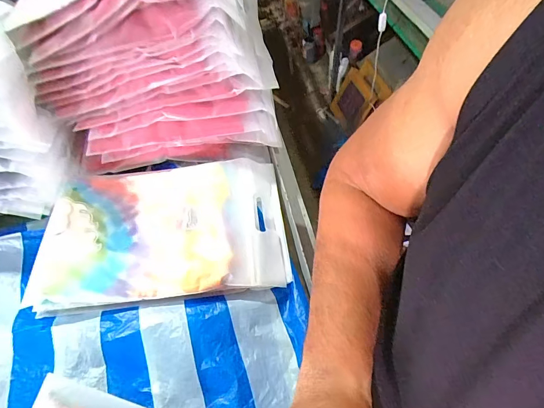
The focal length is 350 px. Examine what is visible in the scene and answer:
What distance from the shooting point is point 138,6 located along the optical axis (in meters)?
0.494

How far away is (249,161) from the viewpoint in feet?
2.062

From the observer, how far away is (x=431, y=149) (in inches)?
10.08

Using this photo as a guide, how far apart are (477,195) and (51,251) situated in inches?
20.98

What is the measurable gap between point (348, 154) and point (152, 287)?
0.329 meters

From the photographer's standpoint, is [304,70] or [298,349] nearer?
[298,349]

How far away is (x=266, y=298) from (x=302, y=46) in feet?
7.139

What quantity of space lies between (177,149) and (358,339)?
478 mm

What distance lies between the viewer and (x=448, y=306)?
0.739 feet

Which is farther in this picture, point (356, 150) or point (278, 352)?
point (278, 352)

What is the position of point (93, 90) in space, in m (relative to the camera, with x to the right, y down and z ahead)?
(-0.290, -0.184, 0.563)

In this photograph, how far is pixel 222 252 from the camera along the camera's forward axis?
1.666ft

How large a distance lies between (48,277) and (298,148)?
148.7cm

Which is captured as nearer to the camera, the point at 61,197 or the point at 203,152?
the point at 61,197

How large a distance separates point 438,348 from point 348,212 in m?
0.143

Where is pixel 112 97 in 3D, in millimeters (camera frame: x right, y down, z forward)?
(-266, -178, 577)

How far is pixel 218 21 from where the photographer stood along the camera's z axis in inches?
19.40

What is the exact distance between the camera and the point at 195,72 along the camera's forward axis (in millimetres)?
562

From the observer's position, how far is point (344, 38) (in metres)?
2.032

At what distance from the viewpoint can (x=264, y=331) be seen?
1.559ft

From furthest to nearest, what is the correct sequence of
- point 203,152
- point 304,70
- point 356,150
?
point 304,70, point 203,152, point 356,150

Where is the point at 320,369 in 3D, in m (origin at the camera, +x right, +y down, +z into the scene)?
(0.039, 0.132, 0.278)

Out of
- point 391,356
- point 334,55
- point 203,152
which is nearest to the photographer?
point 391,356
